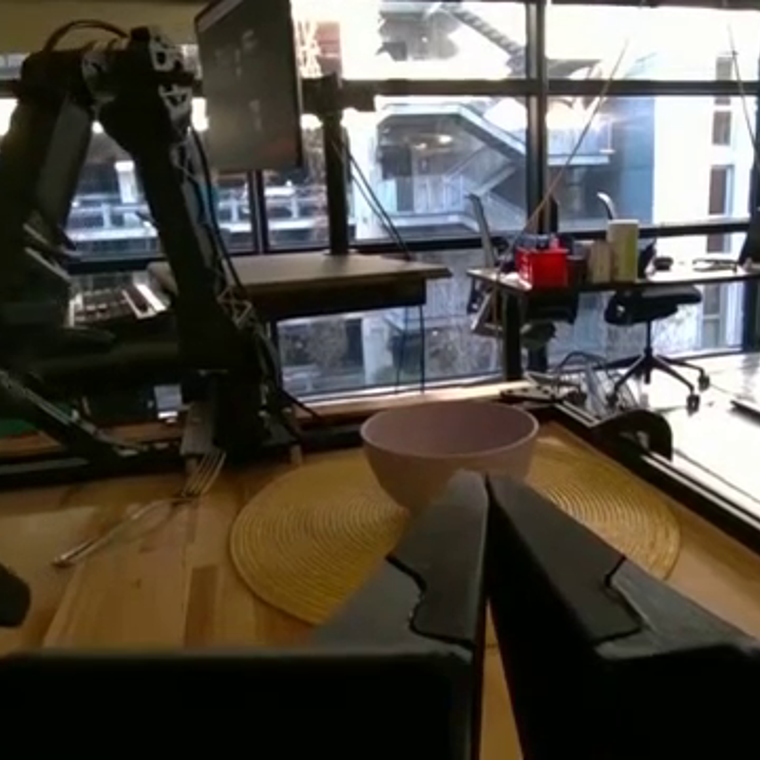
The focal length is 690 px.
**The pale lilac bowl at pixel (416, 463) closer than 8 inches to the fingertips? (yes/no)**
No

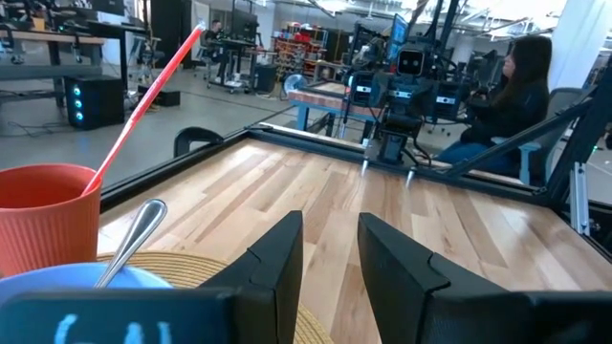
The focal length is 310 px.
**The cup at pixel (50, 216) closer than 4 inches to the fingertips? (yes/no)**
No

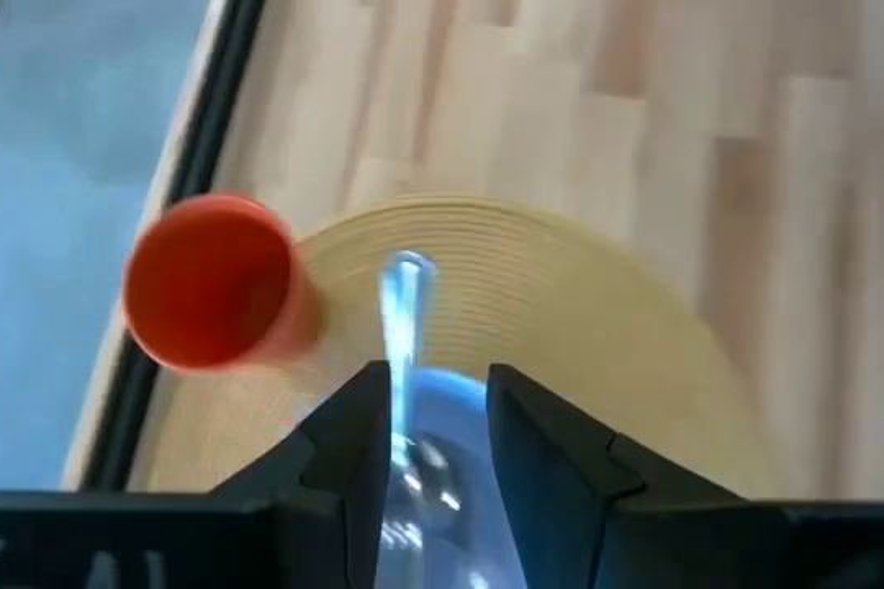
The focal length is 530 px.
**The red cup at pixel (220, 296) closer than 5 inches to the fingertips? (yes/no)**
No

